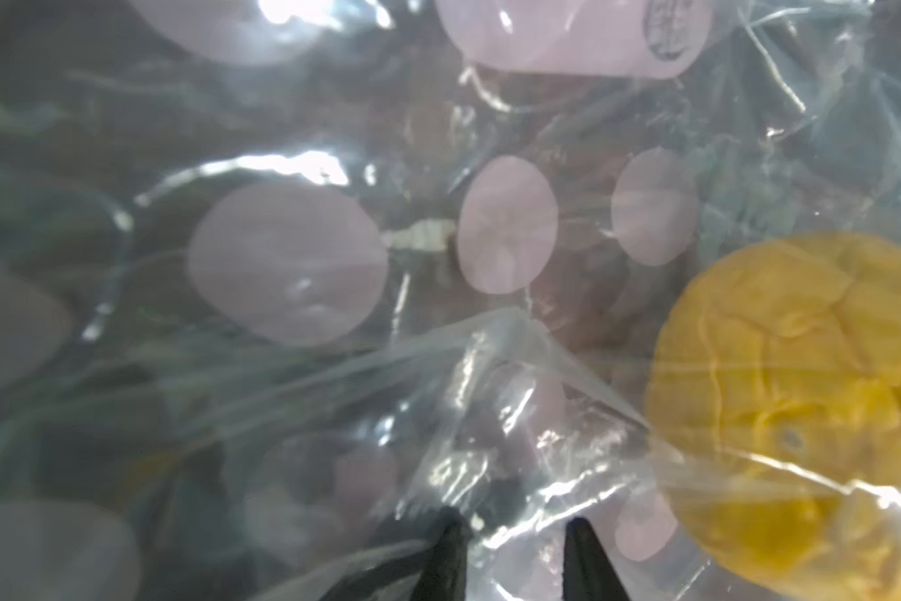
how to center the jaws on the yellow fruit at (836, 398)? left or right, up or down, how much 5.8 cm right, then 3.4 cm up
Quick one: depth of the yellow fruit at (836, 398)? 8.1 cm
